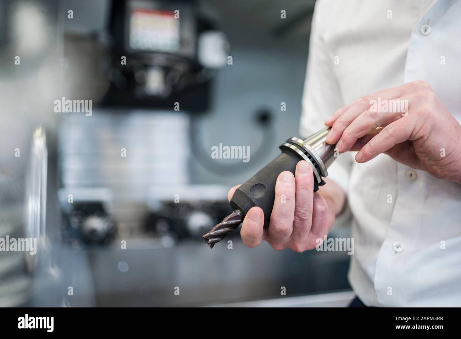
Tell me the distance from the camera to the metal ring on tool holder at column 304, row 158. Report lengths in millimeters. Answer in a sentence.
The estimated depth of the metal ring on tool holder at column 304, row 158 from the camera is 556 mm.

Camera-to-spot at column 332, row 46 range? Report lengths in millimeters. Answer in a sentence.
The spot at column 332, row 46 appears at a camera distance of 729 mm.

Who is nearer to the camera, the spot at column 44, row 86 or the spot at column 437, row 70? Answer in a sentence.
Between the spot at column 437, row 70 and the spot at column 44, row 86, the nearer to the camera turns out to be the spot at column 437, row 70.

